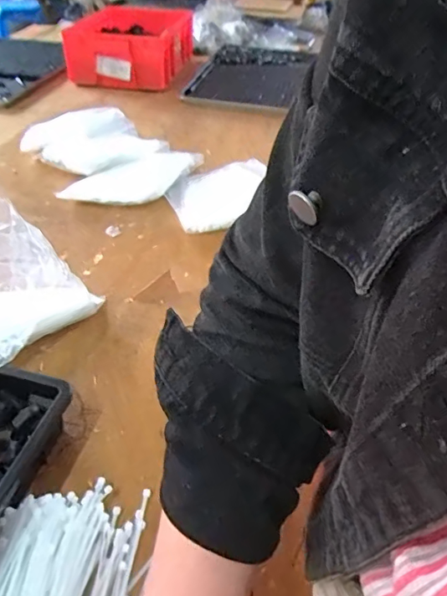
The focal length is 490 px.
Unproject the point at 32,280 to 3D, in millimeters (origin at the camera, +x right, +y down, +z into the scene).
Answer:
(-255, -25, 649)

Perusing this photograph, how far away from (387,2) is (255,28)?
6.527 ft

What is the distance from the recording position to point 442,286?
0.145 meters

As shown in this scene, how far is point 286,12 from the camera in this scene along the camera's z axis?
214.4 centimetres

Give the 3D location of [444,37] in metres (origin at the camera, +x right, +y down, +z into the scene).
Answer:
(0.074, -0.087, 0.155)

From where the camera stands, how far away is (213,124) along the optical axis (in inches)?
46.75

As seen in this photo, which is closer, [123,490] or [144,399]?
[123,490]

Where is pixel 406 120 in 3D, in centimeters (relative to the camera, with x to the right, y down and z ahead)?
(6.6, -6.4, 16.9)

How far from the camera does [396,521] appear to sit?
18.7cm

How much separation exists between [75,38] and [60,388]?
4.078 feet

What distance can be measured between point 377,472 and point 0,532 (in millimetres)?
373

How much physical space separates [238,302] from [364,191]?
4.52 inches

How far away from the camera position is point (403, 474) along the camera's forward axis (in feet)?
0.590

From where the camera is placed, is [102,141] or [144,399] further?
[102,141]

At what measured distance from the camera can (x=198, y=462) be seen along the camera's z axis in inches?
10.79

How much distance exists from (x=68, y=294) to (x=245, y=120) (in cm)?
75.1

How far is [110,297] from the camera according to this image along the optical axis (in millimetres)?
694

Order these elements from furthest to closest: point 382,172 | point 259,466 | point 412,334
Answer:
point 259,466 → point 382,172 → point 412,334

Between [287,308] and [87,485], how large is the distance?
32.8 centimetres

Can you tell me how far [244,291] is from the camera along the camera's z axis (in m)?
0.283

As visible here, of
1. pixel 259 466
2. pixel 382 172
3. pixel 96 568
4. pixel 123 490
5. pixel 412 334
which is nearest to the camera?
pixel 412 334

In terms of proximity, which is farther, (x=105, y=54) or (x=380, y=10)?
(x=105, y=54)

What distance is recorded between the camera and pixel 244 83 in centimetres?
148.1
